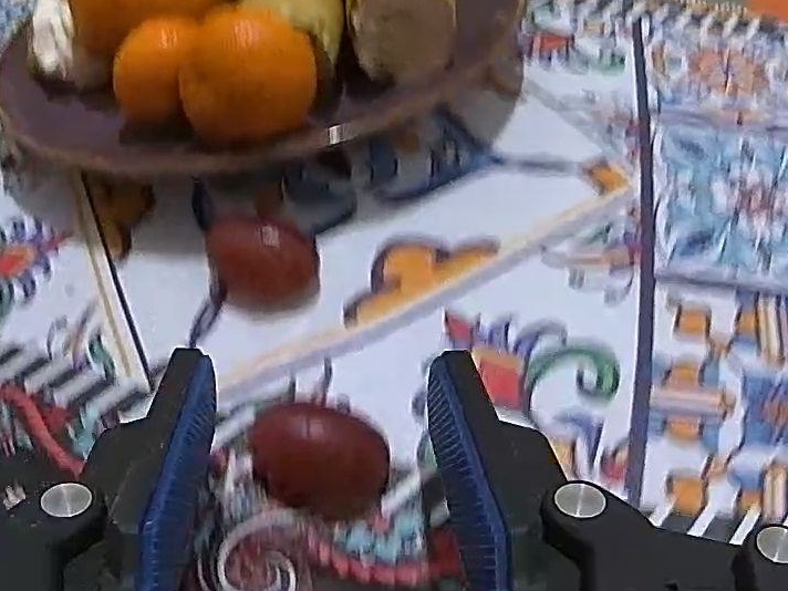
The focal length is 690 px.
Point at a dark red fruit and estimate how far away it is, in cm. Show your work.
Position in the image: (265, 256)
Endpoints: (209, 259), (320, 267)
Apparent span = √((320 − 209)² + (267 − 259)²) = 111 px
Actual span ≈ 2.7 cm
Distance = focal length × actual span ÷ apparent span = 690 × 2.7 ÷ 111 = 16.8 cm
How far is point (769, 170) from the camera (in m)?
0.174
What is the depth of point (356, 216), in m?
0.185
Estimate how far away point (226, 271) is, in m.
0.164
